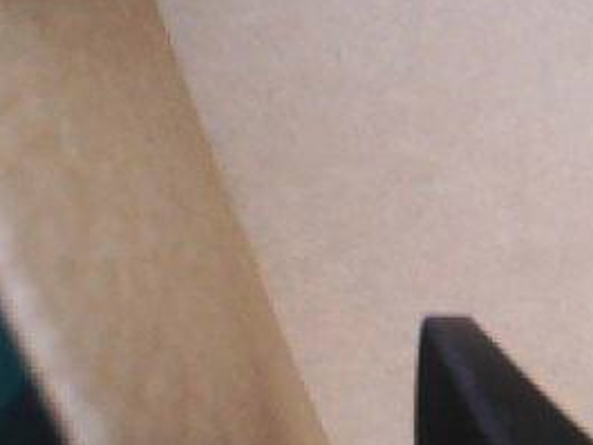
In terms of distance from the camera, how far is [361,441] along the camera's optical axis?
0.204 m

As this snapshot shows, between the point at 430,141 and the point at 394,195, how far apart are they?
1.1 centimetres

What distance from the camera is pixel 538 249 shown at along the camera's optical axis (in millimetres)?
197

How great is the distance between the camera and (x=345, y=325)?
0.648 ft

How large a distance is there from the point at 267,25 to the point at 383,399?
2.77 inches

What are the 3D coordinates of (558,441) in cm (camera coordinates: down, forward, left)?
(1.7, 9.3, -2.1)

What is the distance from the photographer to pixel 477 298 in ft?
0.650

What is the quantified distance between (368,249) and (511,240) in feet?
0.082

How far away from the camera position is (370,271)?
0.195 m

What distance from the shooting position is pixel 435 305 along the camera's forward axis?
0.650ft

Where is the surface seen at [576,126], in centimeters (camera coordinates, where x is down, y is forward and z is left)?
(-1.7, 19.1, -4.8)

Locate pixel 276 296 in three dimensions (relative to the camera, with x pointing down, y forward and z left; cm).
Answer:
(1.3, 19.4, 0.4)

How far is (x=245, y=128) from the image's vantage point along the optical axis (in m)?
0.187

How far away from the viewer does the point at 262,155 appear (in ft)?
0.617

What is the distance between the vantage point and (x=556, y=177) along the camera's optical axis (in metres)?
0.193
